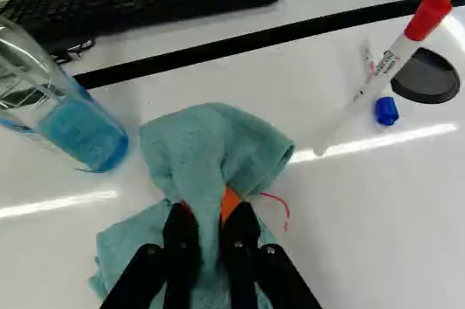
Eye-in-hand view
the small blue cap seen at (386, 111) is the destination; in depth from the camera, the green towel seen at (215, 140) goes farther
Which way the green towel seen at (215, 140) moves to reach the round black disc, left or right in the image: right.
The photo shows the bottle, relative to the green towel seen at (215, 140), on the left.
